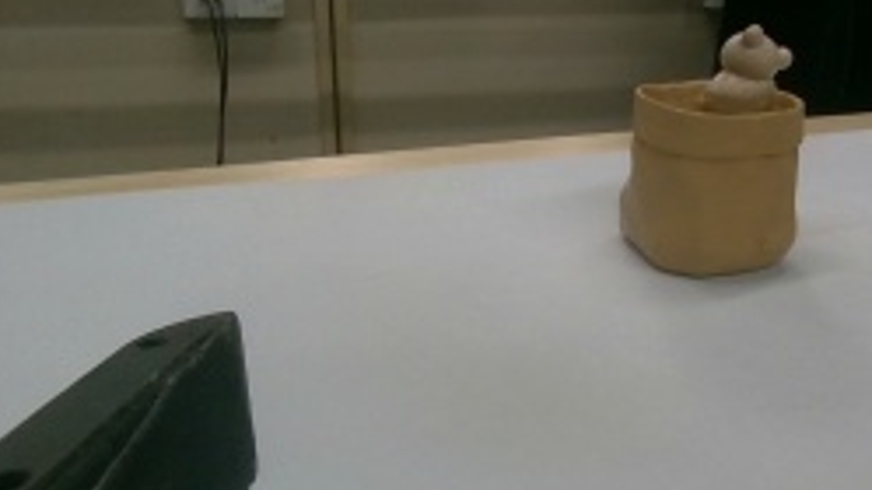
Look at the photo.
Would the item at 712,176 go between two walls 4.8 inches apart?
Yep
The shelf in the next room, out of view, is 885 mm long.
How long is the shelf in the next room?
885 mm
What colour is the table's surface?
The table's surface is white or light grey.
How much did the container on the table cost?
Can't tell from the photo.
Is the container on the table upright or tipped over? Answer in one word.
Upright
